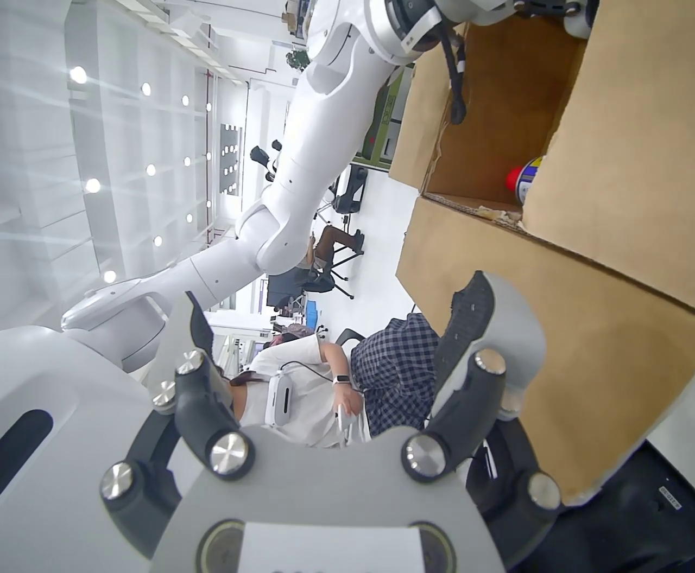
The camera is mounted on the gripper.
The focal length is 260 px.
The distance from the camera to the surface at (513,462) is 65 millimetres.
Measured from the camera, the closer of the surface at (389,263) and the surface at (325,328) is the surface at (389,263).
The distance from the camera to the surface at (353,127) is 289 millimetres.
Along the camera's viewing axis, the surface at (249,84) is 5275 millimetres out.
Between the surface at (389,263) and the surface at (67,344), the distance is 2091 millimetres.
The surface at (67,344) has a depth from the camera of 248 millimetres.
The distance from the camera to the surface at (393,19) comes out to 189 millimetres.
